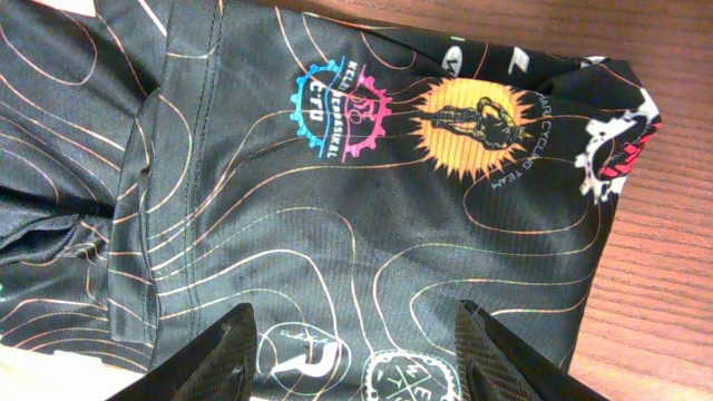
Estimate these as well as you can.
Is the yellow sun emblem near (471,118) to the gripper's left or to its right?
right
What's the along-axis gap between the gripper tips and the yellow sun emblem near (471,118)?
around 0.061 m
